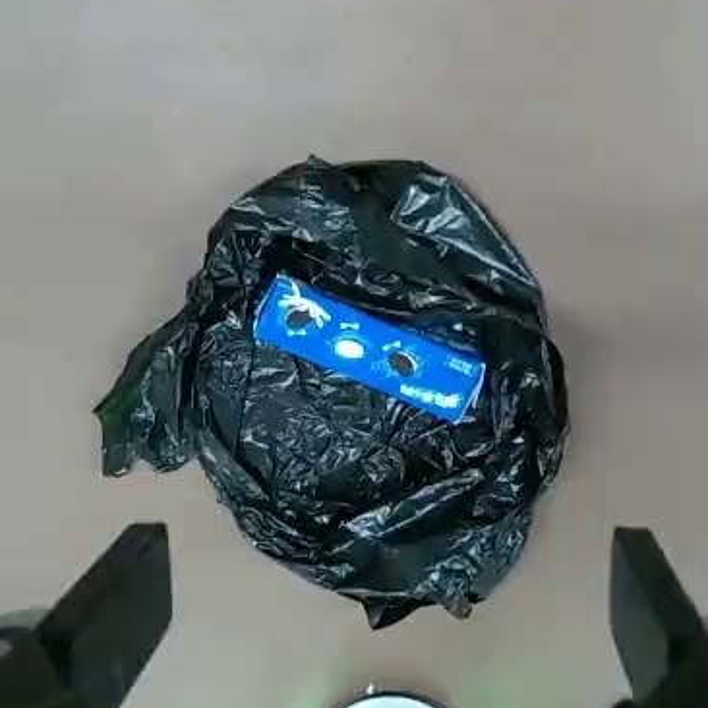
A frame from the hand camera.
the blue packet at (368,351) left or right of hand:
left
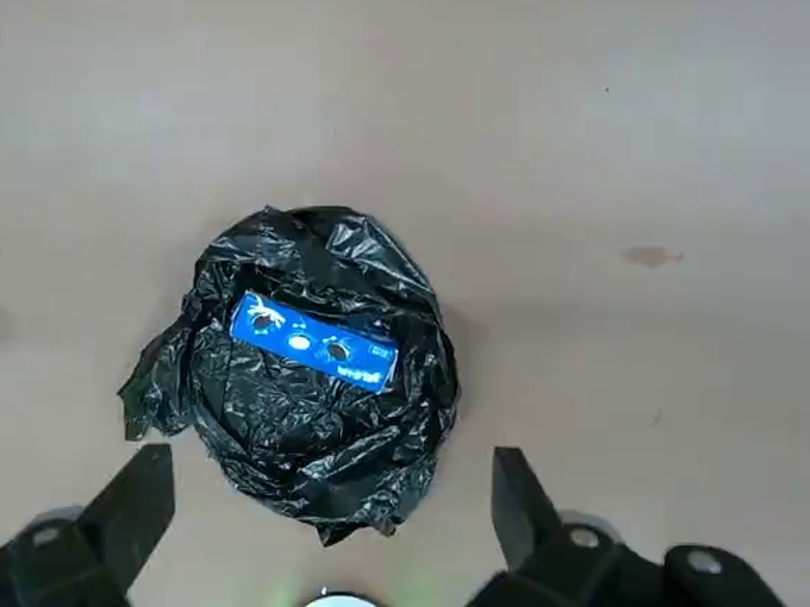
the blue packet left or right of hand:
left
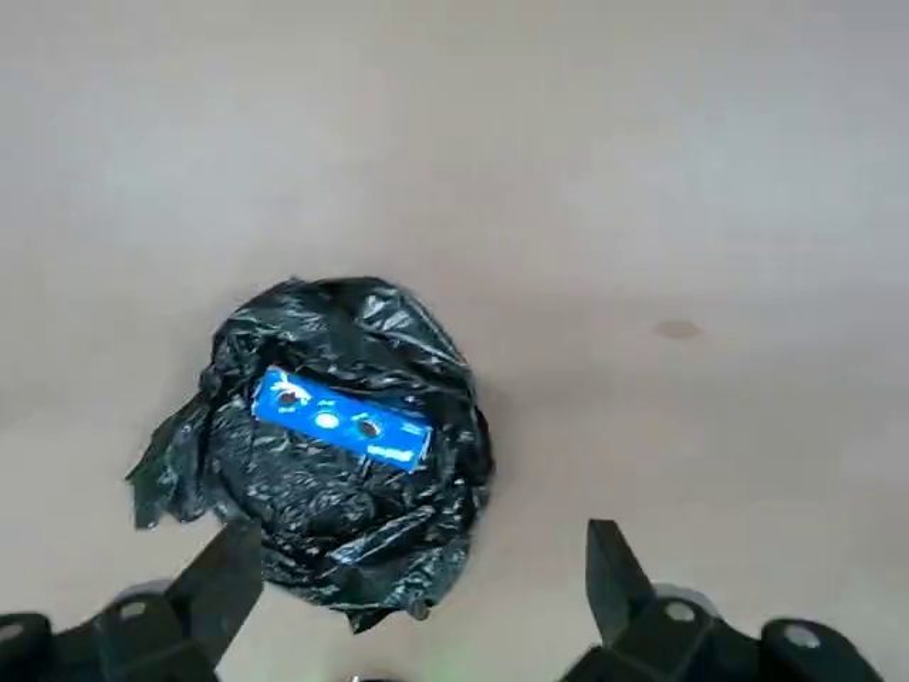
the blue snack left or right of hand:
left
